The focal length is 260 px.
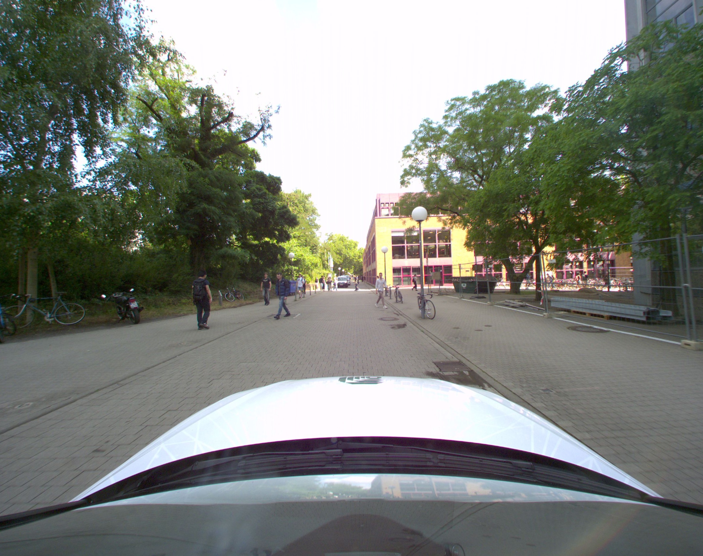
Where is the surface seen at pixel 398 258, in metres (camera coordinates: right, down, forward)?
(5.77, -2.43, 35.99)

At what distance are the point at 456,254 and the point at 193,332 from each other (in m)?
32.4

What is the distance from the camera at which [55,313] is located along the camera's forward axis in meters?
9.11

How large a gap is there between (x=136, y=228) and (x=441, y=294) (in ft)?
56.0

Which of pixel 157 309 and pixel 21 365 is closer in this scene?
pixel 21 365

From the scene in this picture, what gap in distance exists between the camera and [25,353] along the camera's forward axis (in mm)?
5393

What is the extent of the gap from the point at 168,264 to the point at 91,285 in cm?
314

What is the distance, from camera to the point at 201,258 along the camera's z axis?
1573 centimetres

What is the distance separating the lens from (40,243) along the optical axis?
6.61m

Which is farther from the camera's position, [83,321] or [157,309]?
[157,309]

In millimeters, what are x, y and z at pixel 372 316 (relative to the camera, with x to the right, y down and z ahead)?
(650, 1600, 10679)

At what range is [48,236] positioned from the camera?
6622 mm

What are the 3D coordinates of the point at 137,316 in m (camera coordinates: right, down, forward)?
(-7.30, 1.31, 8.79)

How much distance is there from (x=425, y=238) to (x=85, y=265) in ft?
127

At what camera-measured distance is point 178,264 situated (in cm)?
1351

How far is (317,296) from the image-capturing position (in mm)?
22642

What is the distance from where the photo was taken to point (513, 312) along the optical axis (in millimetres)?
9476

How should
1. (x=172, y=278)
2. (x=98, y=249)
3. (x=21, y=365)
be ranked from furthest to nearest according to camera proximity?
(x=172, y=278)
(x=98, y=249)
(x=21, y=365)

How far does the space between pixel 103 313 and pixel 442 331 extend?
1255 cm

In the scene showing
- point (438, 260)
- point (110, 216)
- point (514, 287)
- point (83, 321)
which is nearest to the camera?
point (110, 216)

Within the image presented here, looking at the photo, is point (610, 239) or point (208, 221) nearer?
point (610, 239)

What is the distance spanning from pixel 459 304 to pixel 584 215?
22.6 feet

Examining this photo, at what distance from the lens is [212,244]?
15844mm
